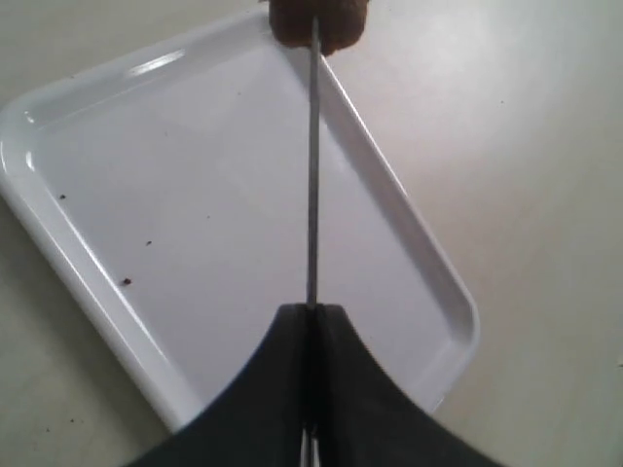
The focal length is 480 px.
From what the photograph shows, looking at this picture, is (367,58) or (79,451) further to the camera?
(367,58)

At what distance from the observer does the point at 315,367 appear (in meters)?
0.102

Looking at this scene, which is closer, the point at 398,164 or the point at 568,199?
the point at 398,164

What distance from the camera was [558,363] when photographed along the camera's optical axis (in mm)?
372

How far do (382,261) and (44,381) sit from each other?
0.192 m

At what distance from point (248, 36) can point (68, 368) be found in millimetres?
203

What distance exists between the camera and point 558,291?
391 millimetres

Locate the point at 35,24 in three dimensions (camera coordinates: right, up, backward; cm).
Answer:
(-13.1, 9.0, -23.2)

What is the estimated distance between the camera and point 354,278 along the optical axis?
292mm

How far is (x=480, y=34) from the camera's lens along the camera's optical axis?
16.26 inches

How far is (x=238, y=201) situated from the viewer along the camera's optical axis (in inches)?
10.36

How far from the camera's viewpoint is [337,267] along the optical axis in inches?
11.30

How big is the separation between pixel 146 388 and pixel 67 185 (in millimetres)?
99

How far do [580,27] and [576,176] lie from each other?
6.96 inches

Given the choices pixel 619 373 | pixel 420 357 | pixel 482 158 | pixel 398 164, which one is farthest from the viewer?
pixel 619 373

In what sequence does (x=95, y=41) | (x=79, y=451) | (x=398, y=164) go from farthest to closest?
(x=398, y=164)
(x=95, y=41)
(x=79, y=451)

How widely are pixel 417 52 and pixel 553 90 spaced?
0.169m

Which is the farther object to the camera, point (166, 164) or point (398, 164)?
point (398, 164)

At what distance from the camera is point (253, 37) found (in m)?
0.292

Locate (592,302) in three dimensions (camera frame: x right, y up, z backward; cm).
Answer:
(23.9, -7.6, -41.1)

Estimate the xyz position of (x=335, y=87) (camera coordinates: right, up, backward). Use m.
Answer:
(0.016, 0.081, -0.311)

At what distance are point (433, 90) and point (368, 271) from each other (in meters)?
0.158

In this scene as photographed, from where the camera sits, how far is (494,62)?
1.360 feet
